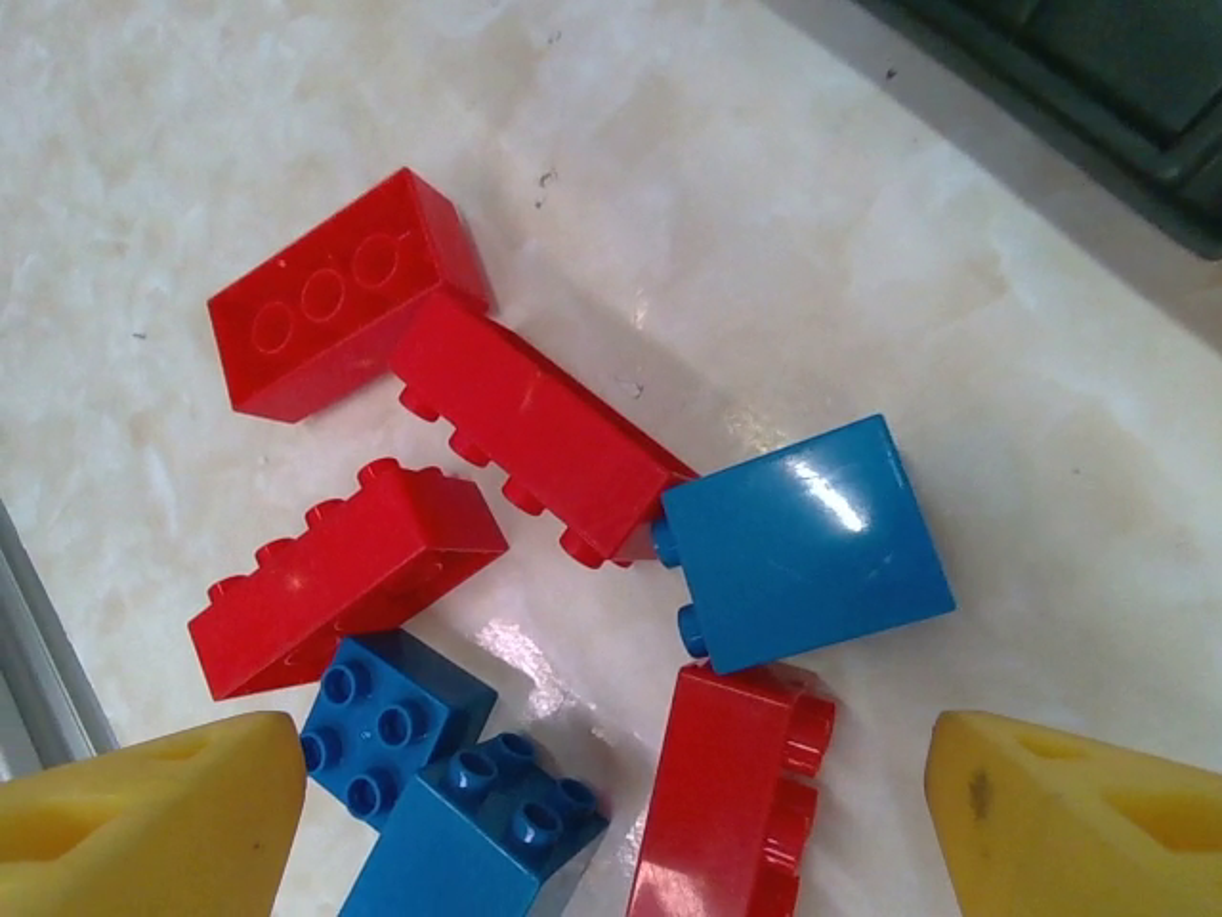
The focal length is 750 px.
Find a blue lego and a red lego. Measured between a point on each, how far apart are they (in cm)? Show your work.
Blue lego: pixel (804, 545), depth: about 11.8 cm
Red lego: pixel (308, 325), depth: about 17.5 cm
Difference in the image plane: about 11.1 cm
Depth difference = 17.5 - 11.8 = 5.7 cm
Distance = sqrt(difference in the image plane^2 + depth difference^2) = sqrt(11.1^2 + 5.7^2) = 12.5 cm
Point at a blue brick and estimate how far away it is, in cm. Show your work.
Location: (396, 707)
Edges: (320, 686), (434, 759)
Size in pixels = sqrt((434 - 320)^2 + (759 - 686)^2) = 135 px
Actual size: about 2.9 cm
Distance = focal length * actual size / size in pixels = 750 * 2.9 / 135 = 16.1 cm
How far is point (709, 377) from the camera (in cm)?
16.0
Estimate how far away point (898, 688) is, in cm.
13.9
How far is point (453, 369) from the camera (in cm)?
14.6
